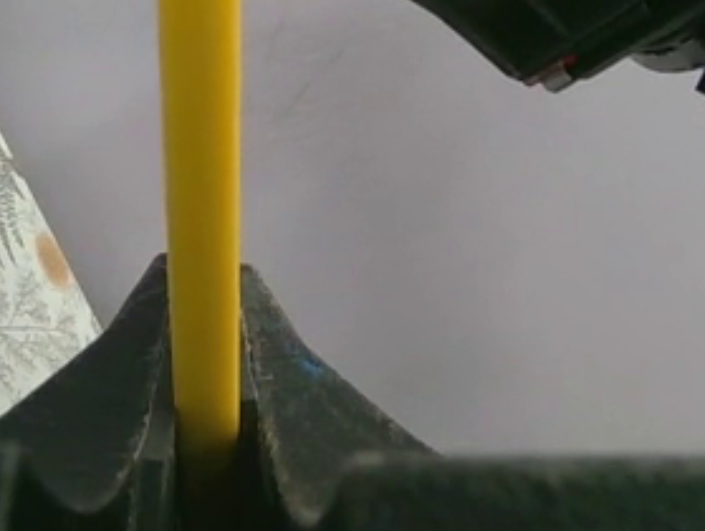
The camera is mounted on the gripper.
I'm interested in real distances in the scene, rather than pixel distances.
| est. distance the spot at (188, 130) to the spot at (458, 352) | 70.1 centimetres |
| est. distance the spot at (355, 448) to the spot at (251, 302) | 4.6 centimetres |
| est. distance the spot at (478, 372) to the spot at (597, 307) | 9.9 centimetres |
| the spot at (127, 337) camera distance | 11.0 centimetres |
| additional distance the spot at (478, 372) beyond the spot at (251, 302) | 64.7 centimetres |
